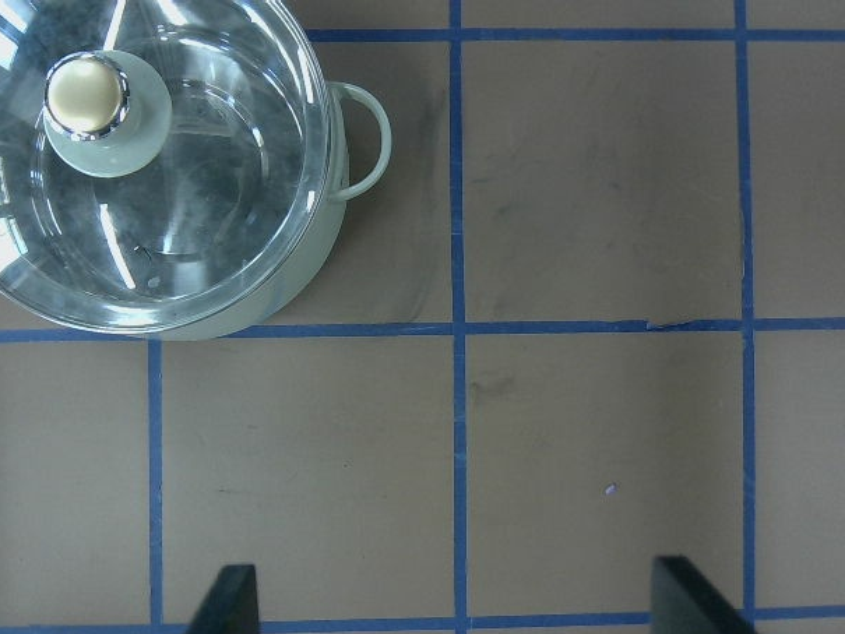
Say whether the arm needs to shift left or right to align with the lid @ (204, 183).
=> Left, that's it.
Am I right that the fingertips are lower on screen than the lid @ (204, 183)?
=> Yes.
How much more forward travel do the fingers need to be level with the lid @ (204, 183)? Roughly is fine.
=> The lid @ (204, 183) is 0.29 m ahead.
